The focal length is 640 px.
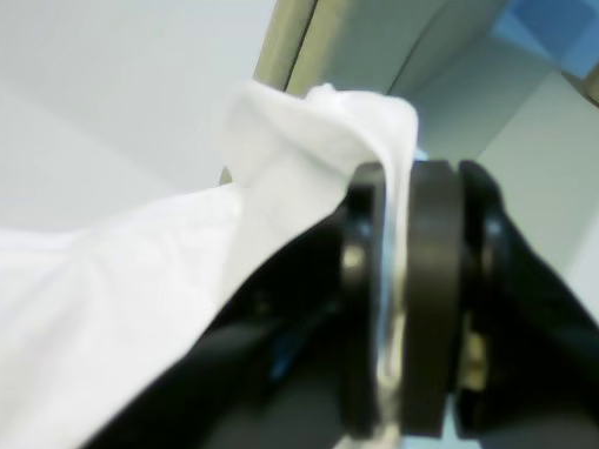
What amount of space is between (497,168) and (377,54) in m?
0.160

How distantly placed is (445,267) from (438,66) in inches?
13.38

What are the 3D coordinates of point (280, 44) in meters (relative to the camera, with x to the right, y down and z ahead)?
(-0.005, -0.062, 0.226)

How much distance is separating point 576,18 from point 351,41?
37.1 centimetres

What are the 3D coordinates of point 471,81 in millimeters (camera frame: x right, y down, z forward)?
(122, -102, 441)

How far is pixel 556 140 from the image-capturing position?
424 millimetres

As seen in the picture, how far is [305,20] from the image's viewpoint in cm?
21.6

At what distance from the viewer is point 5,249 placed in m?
0.285

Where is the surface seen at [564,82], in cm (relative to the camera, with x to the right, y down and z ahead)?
(20.1, -10.9, 46.1)

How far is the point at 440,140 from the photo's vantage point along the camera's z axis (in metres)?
0.401

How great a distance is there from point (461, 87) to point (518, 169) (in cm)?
7.6

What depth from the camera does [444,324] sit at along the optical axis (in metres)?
0.093

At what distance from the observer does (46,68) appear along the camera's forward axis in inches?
14.03

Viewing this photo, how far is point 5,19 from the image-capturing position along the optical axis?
37.0 centimetres

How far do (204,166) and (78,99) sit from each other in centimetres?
7.0

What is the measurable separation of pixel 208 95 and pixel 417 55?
120 millimetres

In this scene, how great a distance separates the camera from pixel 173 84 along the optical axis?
14.79 inches

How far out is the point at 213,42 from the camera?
40.4 centimetres
